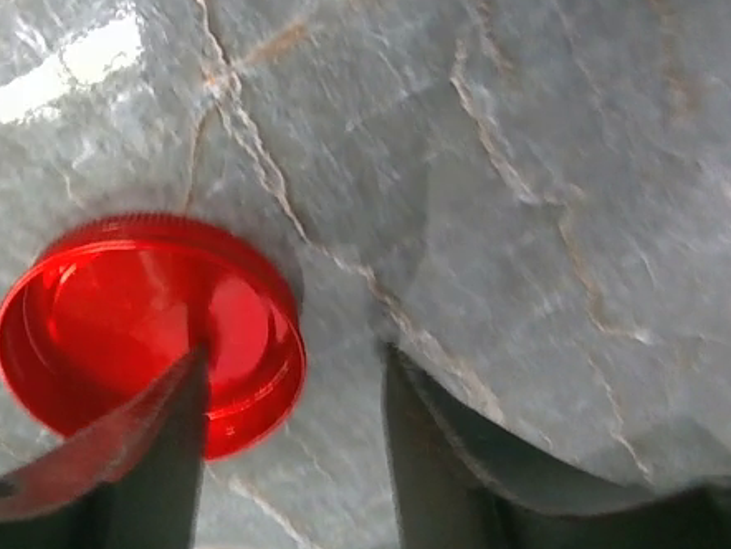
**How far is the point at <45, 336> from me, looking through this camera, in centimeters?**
13.7

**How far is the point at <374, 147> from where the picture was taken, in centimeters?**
12.2

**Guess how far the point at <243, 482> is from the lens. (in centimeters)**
17.9

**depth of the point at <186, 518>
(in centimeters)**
12.0

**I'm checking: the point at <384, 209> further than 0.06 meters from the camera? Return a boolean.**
true

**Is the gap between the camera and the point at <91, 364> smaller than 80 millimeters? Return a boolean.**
false

